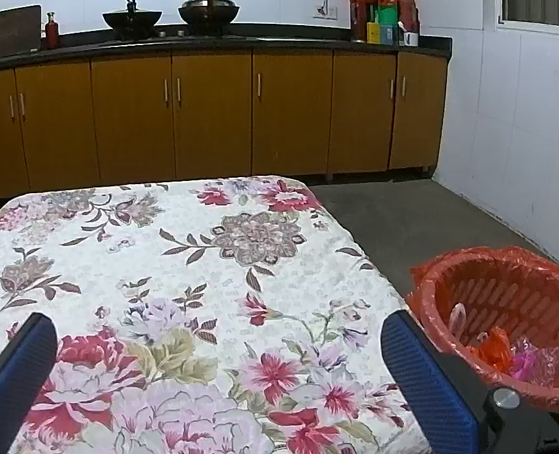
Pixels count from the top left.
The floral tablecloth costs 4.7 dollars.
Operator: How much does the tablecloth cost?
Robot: The tablecloth costs 4.7 dollars.
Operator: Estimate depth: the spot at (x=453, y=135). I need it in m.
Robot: 2.13 m
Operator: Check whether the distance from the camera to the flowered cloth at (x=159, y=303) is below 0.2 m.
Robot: no
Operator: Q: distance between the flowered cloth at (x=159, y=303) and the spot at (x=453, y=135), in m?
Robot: 2.17 m
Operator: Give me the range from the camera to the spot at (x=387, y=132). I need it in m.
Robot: 2.13 m
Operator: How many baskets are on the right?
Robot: Just one.
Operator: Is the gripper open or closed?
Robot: The gripper is open.
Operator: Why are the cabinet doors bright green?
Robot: They aren't green; they're brown.
